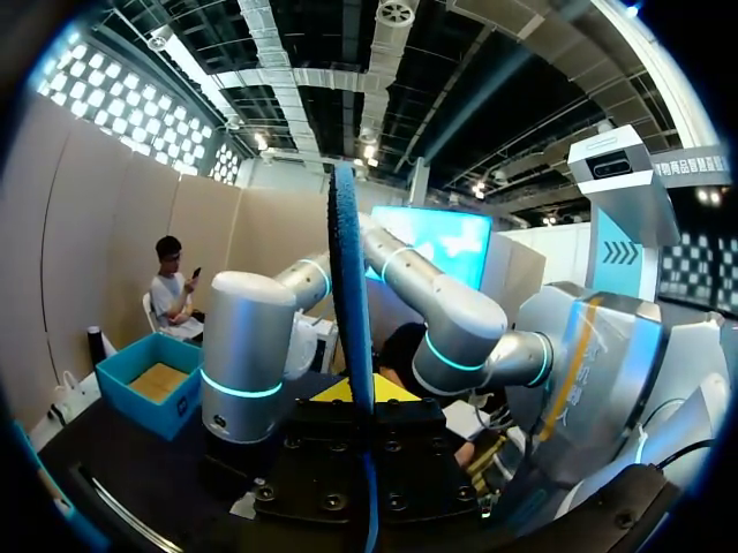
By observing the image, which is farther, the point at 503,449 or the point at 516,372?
the point at 503,449

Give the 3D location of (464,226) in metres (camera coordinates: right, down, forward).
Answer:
(0.709, -0.407, 1.656)

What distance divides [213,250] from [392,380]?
89.87 inches

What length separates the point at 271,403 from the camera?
234 mm

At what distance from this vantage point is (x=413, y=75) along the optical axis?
11.102ft

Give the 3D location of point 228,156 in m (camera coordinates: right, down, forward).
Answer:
(-4.562, -4.159, 6.327)

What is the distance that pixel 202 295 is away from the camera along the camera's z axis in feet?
7.454

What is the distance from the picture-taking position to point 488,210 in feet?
24.382

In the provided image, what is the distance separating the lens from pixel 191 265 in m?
2.097

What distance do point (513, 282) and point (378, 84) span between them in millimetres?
3988

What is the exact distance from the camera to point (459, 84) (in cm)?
318.7

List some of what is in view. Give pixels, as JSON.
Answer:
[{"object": "insole", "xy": [349, 310]}]

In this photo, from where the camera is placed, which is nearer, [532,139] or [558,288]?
[558,288]

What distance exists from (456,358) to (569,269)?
2.971 metres

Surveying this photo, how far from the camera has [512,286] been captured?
2310 mm

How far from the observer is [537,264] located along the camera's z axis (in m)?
2.469

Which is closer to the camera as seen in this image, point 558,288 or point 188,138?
point 558,288

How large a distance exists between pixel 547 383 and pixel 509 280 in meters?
2.211
